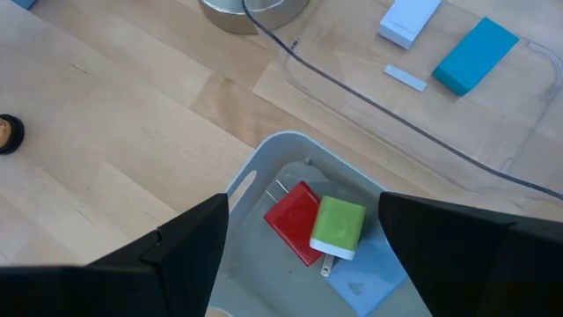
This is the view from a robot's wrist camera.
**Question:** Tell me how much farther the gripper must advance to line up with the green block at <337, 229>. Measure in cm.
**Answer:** 7.2

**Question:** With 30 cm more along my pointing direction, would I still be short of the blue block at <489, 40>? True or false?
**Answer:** False

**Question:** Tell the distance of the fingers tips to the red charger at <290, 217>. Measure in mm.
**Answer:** 129

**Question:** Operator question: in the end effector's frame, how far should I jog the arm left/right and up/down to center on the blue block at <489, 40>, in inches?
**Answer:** right by 6.7, then up by 2.5

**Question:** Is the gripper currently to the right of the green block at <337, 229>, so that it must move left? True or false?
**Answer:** False

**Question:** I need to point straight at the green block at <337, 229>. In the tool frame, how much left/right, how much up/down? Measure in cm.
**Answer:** right by 2.9, then down by 6.0

